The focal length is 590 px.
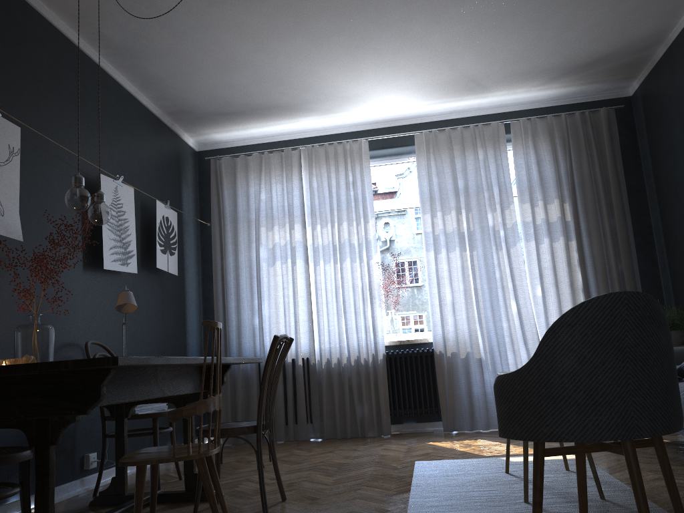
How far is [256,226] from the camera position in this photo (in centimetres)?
573

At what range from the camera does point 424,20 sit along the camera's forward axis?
4180 mm

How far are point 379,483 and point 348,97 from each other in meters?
3.40

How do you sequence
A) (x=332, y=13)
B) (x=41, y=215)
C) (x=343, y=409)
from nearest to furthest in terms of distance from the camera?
1. (x=41, y=215)
2. (x=332, y=13)
3. (x=343, y=409)

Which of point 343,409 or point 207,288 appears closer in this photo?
point 343,409

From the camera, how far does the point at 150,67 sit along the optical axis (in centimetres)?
454

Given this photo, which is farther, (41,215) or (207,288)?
(207,288)

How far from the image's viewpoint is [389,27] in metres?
4.23

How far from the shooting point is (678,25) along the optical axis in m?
4.46

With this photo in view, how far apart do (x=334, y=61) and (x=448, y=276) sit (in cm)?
212

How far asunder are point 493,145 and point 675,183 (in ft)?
5.03

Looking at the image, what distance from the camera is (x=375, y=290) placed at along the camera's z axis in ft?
17.9

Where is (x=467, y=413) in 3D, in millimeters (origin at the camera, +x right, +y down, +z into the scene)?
(1087, 1283, 5142)

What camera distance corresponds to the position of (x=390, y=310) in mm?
5819

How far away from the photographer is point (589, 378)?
6.09 ft

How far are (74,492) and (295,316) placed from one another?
2.47m

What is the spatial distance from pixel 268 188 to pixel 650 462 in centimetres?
395

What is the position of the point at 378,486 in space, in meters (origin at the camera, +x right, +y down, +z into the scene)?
(0.19, 1.17, 3.14)

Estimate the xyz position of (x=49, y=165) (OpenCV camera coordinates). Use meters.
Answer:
(-1.80, -0.62, 3.65)

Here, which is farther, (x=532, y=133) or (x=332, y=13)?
(x=532, y=133)

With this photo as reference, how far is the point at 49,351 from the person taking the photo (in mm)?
2953

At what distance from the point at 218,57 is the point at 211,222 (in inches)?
70.3

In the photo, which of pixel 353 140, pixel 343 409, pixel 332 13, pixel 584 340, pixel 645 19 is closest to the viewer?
pixel 584 340
